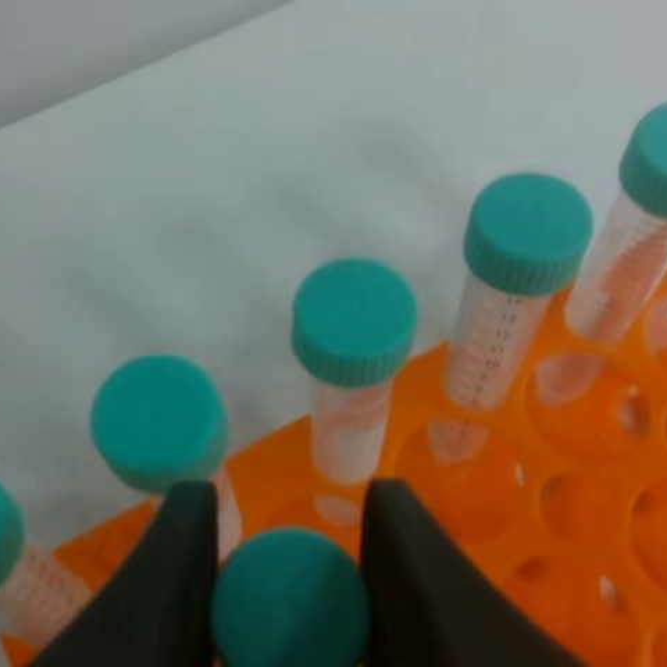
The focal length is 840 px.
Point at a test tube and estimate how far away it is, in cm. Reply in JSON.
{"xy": [291, 603], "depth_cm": 10.2}
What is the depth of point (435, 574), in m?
0.09
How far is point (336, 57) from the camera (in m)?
0.33
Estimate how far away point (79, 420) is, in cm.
24.2
